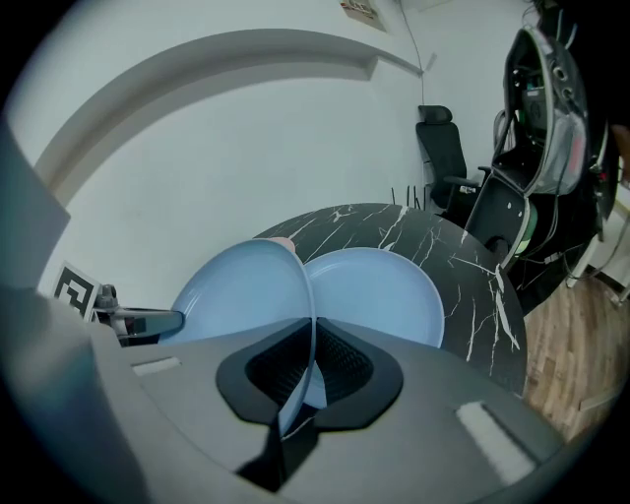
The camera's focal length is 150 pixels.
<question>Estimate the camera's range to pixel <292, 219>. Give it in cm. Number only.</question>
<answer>63</answer>
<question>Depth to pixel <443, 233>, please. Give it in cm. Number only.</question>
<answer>27</answer>
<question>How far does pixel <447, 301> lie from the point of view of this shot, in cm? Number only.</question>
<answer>16</answer>
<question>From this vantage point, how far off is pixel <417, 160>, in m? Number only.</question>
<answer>0.92</answer>
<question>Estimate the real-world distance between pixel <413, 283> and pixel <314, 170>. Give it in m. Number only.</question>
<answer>0.64</answer>
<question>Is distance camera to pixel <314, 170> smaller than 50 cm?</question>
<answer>no</answer>
